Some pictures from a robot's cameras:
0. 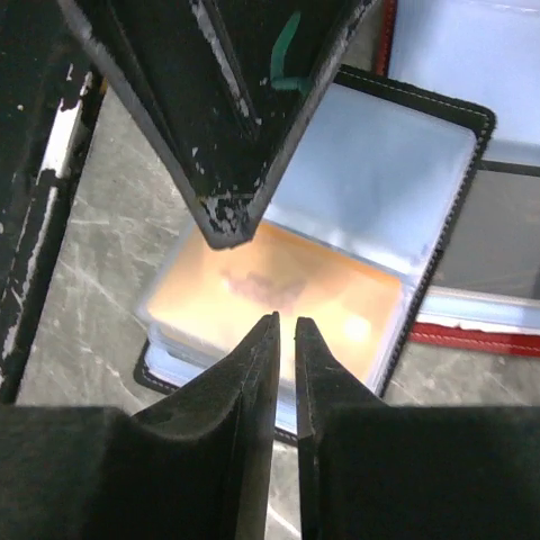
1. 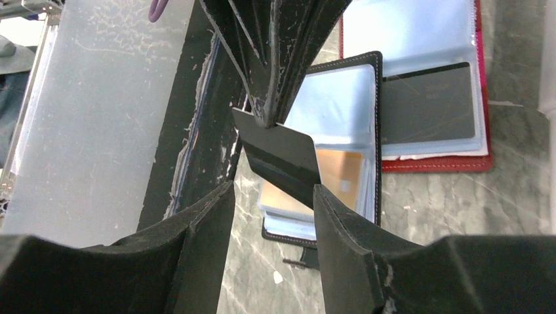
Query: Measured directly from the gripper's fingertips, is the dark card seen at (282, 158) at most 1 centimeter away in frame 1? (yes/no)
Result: No.
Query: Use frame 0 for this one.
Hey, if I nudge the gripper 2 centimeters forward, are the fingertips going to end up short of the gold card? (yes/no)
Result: Yes.
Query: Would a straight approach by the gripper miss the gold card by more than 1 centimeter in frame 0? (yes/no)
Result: Yes.
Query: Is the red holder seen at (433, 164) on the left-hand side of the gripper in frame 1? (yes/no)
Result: No.
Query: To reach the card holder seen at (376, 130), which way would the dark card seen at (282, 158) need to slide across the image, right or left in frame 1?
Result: right
